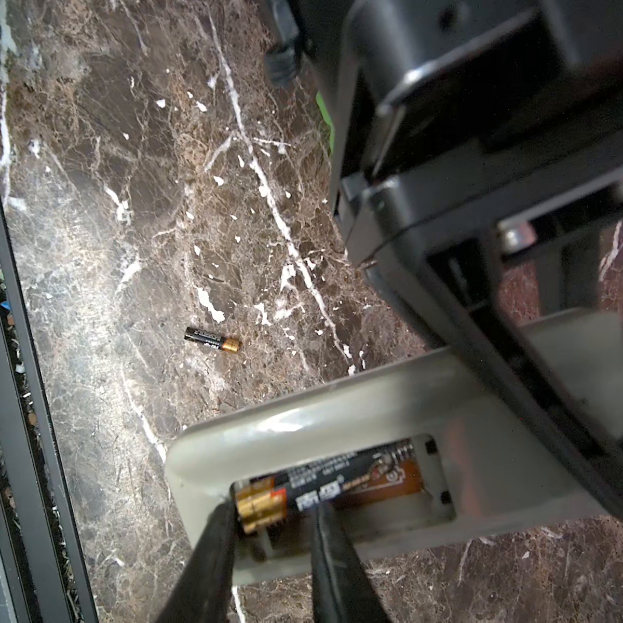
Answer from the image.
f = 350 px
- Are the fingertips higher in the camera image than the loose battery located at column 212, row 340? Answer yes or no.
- no
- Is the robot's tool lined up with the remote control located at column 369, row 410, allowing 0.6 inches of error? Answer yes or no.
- no
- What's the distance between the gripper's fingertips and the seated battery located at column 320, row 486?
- around 17 millimeters
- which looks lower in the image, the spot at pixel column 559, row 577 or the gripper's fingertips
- the spot at pixel column 559, row 577
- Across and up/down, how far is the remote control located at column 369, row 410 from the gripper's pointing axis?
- right by 27 millimeters; up by 27 millimeters
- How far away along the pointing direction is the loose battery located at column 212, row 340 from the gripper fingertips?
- around 180 millimeters
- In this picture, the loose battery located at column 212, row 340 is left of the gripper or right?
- left
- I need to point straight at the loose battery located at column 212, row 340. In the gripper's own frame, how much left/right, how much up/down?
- left by 43 millimeters; down by 48 millimeters
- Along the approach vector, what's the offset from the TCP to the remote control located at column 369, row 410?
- around 11 millimeters
